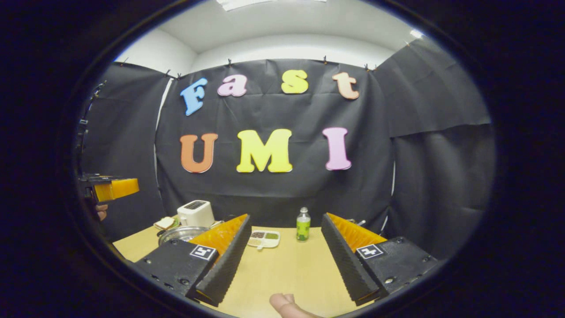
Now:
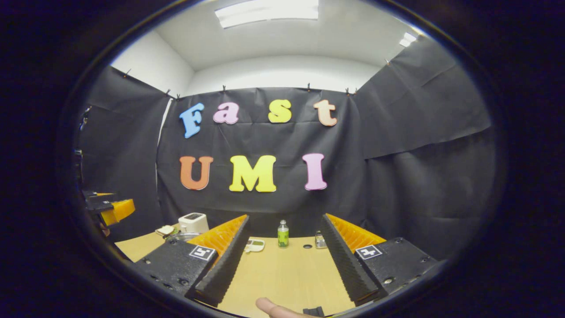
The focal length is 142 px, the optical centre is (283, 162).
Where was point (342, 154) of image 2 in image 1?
[366, 131]
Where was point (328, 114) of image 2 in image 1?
[348, 87]
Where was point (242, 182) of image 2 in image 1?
[251, 161]
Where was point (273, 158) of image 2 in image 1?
[289, 132]
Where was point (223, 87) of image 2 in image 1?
[228, 61]
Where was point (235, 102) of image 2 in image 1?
[242, 74]
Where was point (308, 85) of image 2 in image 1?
[324, 58]
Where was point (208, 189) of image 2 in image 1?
[212, 171]
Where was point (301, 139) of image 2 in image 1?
[320, 111]
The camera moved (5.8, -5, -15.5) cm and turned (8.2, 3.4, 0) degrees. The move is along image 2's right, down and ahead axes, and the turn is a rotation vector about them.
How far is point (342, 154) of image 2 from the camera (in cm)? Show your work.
In image 1: (366, 131)
Lens distortion: too large to triangulate
Depth ≈ 106.3 cm
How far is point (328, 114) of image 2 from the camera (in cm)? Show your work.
In image 1: (348, 87)
Lens distortion: too large to triangulate
Depth ≈ 113.8 cm
